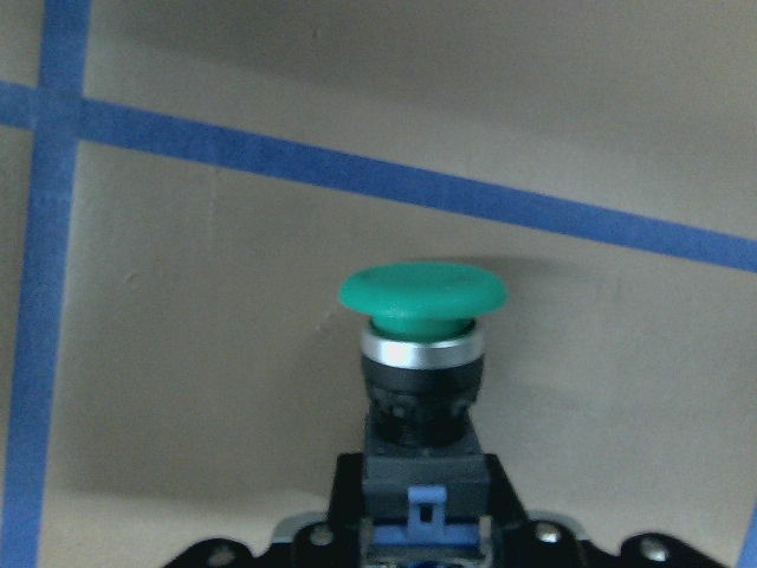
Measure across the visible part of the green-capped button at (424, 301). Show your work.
True size ≈ 4.1 cm
Edges: (341, 301), (504, 301)
Size in pixels = 504 - 341 = 163 px
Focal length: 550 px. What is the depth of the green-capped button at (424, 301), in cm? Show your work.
Depth = focal length * true size / size in pixels = 550 * 4.1 / 163 = 13.8 cm
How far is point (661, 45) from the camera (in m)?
0.158
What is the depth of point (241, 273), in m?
0.146
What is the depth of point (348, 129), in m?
0.145
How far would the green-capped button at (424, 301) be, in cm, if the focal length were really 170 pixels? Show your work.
Depth = focal length * true size / size in pixels = 170 * 4.1 / 163 = 4.3 cm
